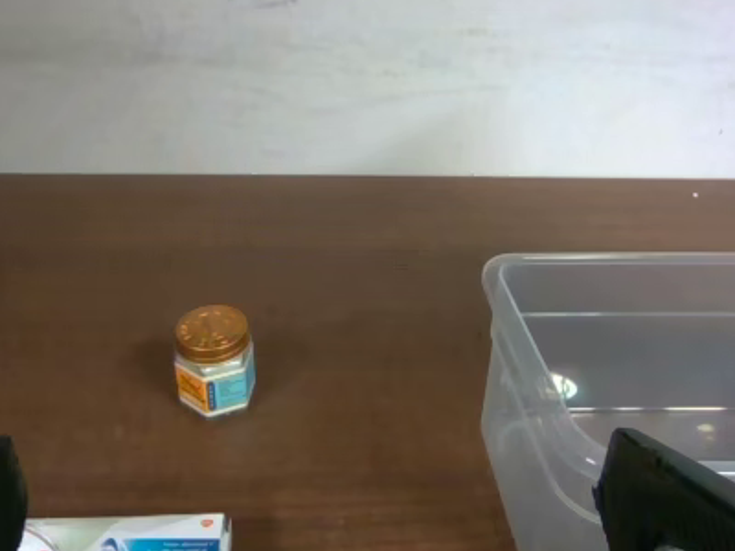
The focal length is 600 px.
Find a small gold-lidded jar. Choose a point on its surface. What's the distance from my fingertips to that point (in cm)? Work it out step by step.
Where the fingertips would meet: at (313, 464), depth ≈ 9.5 cm
Small gold-lidded jar: at (215, 346), depth ≈ 31.8 cm
Ahead = object depth − fingertip depth = 31.8 − 9.5 = 22.3 cm
Right of the fingertips ≈ -5.4 cm
Down from the fingertips ≈ 1.6 cm
Straight-line distance = √(ahead² + right² + down²) = √(22.3² + (-5.4)² + 1.6²) = 23.0 cm
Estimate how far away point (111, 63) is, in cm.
58.1
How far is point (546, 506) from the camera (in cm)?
23.4
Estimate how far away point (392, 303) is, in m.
0.435
